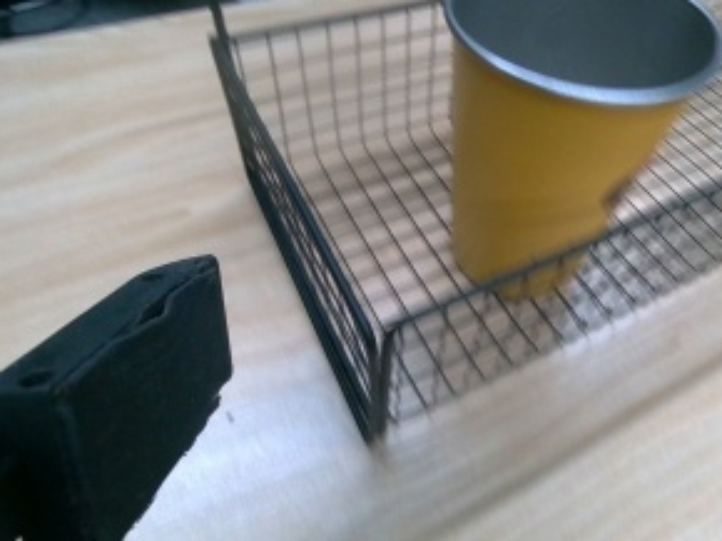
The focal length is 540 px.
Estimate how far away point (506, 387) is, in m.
0.208
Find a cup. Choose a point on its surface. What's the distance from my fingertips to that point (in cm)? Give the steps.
Where the fingertips would meet: pixel (481, 278), depth ≈ 11.4 cm
Cup: pixel (573, 118), depth ≈ 14.4 cm
Forward = object depth − fingertip depth = 14.4 − 11.4 = 3.0 cm
Right of the fingertips ≈ 2.7 cm
Down from the fingertips ≈ -4.1 cm
Straight-line distance = √(forward² + right² + down²) = √(3.0² + 2.7² + (-4.1)²) = 5.8 cm
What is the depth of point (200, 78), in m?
0.312
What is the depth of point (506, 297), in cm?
23.1
